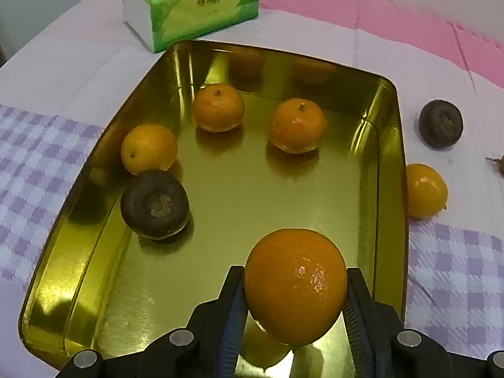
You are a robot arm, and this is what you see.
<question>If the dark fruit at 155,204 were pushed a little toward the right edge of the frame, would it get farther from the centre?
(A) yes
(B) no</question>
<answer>B</answer>
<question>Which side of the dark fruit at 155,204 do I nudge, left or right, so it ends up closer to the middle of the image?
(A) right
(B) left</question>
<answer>B</answer>
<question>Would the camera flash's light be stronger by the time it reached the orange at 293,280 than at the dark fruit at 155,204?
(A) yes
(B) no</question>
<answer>A</answer>
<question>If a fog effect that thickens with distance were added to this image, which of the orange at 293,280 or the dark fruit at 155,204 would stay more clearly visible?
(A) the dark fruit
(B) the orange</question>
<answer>B</answer>
